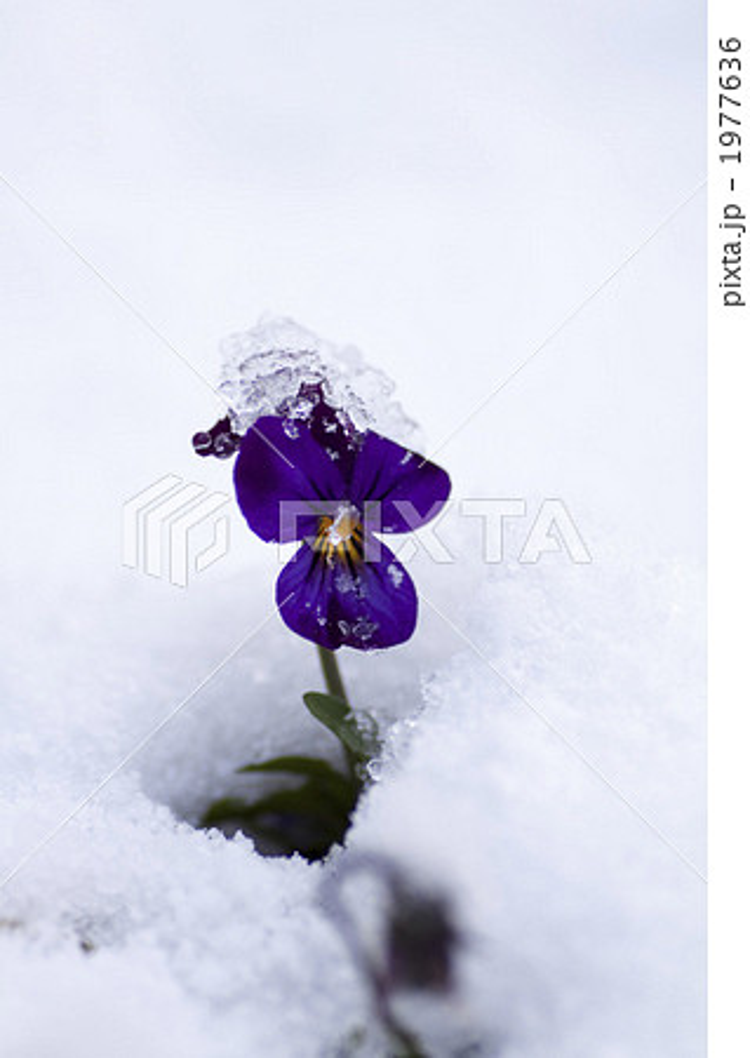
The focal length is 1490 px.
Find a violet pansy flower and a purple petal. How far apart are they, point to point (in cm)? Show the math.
Violet pansy flower: at (337, 525), depth: about 24.0 cm
Purple petal: at (346, 600), depth: about 23.3 cm
Difference across the image: about 1.2 cm
Depth difference = 24.0 - 23.3 = 0.7 cm
Straight-line distance = sqrt(difference across the image^2 + depth difference^2) = sqrt(1.2^2 + 0.7^2) = 1.4 cm
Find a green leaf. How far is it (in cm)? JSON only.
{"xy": [295, 767], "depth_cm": 24.4}
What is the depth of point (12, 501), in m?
0.29
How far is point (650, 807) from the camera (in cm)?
20.5
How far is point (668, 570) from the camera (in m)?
0.23
